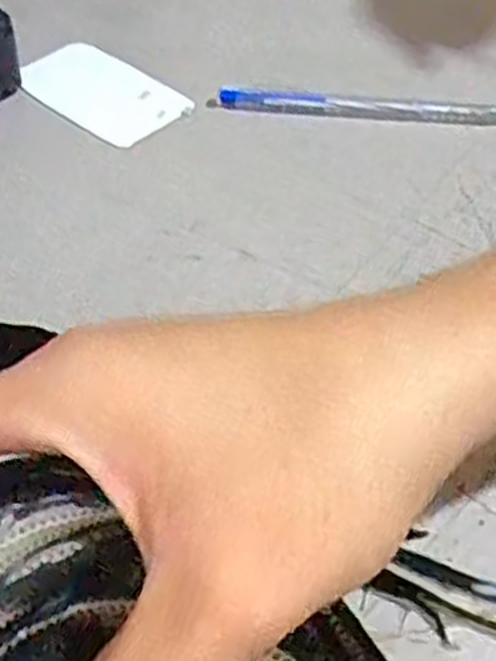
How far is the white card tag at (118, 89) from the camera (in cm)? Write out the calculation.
Edges: (21, 68), (194, 105)
Real span ≈ 9.4 cm
Span in pixels = √((194 - 21)² + (105 - 68)²) = 177 px
Focal length ≈ 870 px
Distance = focal length × real span / span in pixels = 870 × 9.4 / 177 = 46.2 cm
